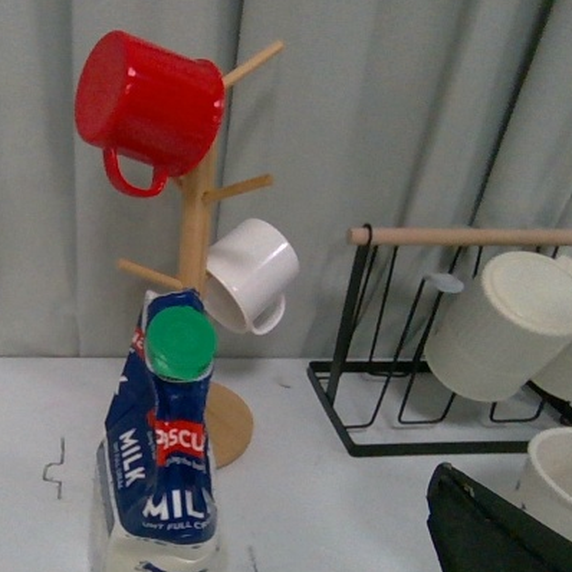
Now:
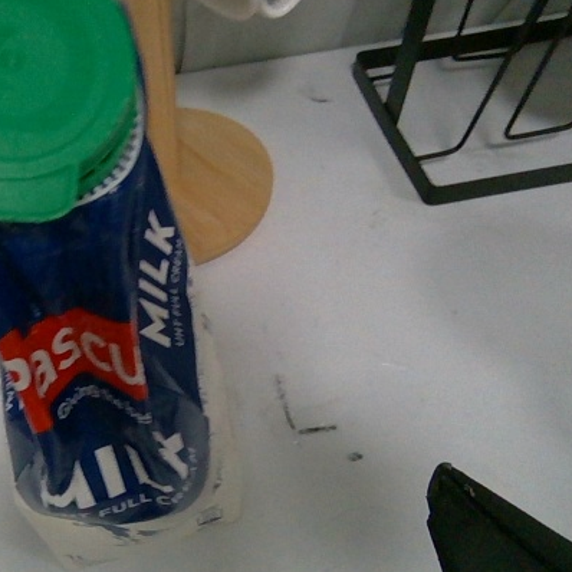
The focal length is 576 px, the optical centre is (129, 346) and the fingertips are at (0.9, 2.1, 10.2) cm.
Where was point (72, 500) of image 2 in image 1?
[159, 512]
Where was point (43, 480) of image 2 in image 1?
[149, 498]
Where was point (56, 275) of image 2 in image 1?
[178, 404]
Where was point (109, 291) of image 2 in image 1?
[196, 413]
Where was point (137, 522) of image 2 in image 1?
[180, 545]
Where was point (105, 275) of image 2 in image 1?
[195, 407]
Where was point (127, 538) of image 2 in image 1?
out of view
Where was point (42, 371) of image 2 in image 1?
[165, 441]
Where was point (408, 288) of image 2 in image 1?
[338, 504]
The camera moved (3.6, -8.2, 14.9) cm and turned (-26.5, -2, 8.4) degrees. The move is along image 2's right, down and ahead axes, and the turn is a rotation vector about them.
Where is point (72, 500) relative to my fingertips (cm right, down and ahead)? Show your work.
Same point in image 1: (159, 512)
Lens distortion: small
With the camera's turn undone = (159, 512) rotated by (26.5, 2, -8.4) degrees = (183, 233)
Parallax in y = 233 − 500 = -267 px
Pixels from centre = 233 − 346 = -113 px
Depth = (focal length × move down − pixels from centre × move ahead) ÷ parallax = (576 × (-8.2) − (-113) × 14.9) ÷ (-267) = (-4723.2 − (-1683.7)) ÷ (-267) = -3039.5 ÷ (-267) = 11.4 cm
Right of the camera = (x − centre x) × depth ÷ focal length = (72 − 129) × 11.4 ÷ 576 = -1.1 cm
Down from the camera = (y − centre y) × depth ÷ focal length = (500 − 346) × 11.4 ÷ 576 = 3.0 cm
Offset = (right, down, depth) − fingertips = (-1.1, 3.0, 11.4) − (0.9, 2.1, 10.2) = (-2.0, 0.9, 1.2) cm
Between the fingers? maybe
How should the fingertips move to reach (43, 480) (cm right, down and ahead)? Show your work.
Same point in image 1: (149, 498)
Lens distortion: small
With the camera's turn undone = (149, 498) rotated by (26.5, 2, -8.4) degrees = (171, 221)
Parallax in y = 221 − 480 = -259 px
Pixels from centre = 221 − 346 = -125 px
Depth = (focal length × move down − pixels from centre × move ahead) ÷ parallax = (576 × (-8.2) − (-125) × 14.9) ÷ (-259) = (-4723.2 − (-1862.5)) ÷ (-259) = -2860.7 ÷ (-259) = 11.0 cm
Right of the camera = (x − centre x) × depth ÷ focal length = (43 − 129) × 11.0 ÷ 576 = -1.6 cm
Down from the camera = (y − centre y) × depth ÷ focal length = (480 − 346) × 11.0 ÷ 576 = 2.6 cm
Offset = (right, down, depth) − fingertips = (-1.6, 2.6, 11.0) − (0.9, 2.1, 10.2) = (-2.5, 0.5, 0.8) cm
Between the fingers? maybe
